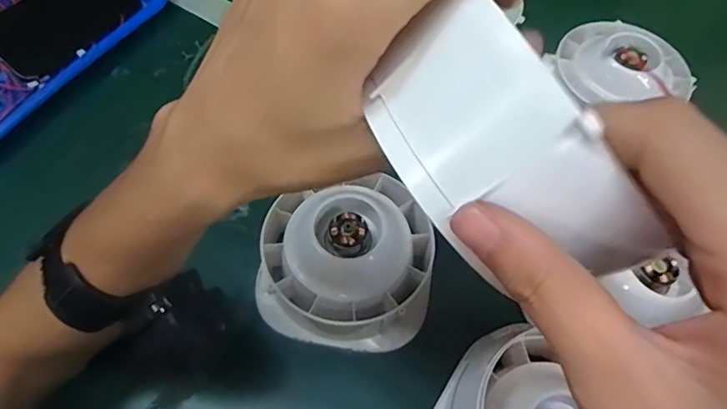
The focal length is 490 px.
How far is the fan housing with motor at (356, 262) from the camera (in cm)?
37.0
